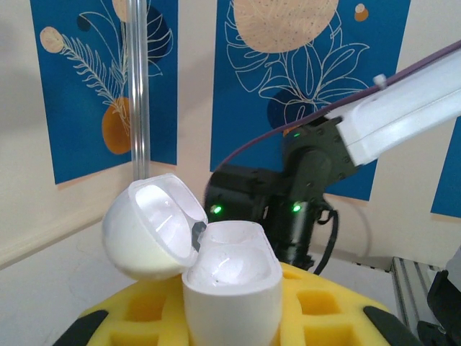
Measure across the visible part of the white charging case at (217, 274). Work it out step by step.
Actual span ~ 4.5 cm
Opposite edges: (127, 187), (276, 331)
Span in the image = sqrt((276 - 127)**2 + (331 - 187)**2) = 207 px
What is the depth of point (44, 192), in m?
0.62
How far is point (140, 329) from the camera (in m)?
0.06
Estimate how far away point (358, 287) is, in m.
0.55
